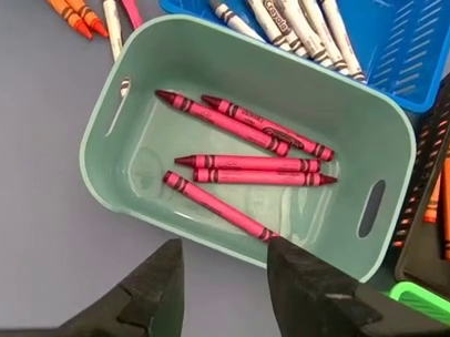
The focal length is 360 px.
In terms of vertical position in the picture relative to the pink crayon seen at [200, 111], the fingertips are further down.
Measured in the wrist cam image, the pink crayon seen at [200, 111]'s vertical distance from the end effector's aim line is 1.1 inches up.
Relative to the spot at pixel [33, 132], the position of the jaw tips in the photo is lower.
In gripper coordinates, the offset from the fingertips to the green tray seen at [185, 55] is 0.6 inches to the left, 2.3 inches up and 4.9 inches forward.
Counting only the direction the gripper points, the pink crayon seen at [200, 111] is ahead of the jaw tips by 5.3 inches.
